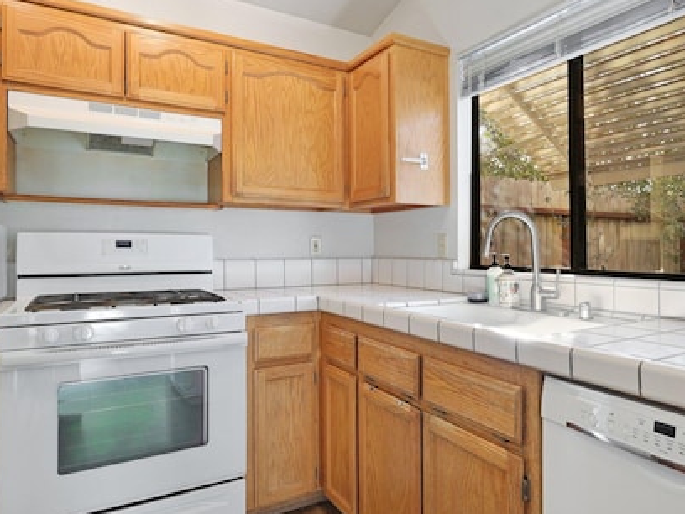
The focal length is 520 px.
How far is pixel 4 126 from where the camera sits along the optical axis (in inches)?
83.9

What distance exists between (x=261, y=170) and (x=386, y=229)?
2.65 feet

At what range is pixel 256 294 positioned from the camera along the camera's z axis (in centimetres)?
248

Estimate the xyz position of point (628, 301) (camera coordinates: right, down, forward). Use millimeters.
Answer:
(903, 141, 1521)

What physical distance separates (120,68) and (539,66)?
1.72 metres

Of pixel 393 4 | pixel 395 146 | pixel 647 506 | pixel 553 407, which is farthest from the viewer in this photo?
pixel 393 4

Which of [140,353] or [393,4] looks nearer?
[140,353]

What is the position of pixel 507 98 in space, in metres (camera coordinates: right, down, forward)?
(0.75, -0.72, 2.24)

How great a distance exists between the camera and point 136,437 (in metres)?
1.97

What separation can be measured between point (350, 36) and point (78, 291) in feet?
6.40

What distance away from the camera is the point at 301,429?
7.49ft

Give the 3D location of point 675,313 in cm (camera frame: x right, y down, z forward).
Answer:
(96, 16, 137)

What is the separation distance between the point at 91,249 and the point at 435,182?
5.07 ft

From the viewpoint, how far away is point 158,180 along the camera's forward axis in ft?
8.57

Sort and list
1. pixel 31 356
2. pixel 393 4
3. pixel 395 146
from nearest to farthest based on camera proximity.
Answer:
pixel 31 356 < pixel 395 146 < pixel 393 4

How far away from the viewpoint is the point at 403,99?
2334mm

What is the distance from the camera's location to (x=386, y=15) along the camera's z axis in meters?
2.89

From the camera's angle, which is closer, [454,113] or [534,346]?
[534,346]

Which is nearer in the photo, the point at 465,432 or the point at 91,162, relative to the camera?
the point at 465,432

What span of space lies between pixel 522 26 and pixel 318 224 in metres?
1.49

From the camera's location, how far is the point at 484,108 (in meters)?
2.39

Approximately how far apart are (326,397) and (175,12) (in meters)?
1.96

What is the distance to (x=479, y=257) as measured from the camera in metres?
2.39
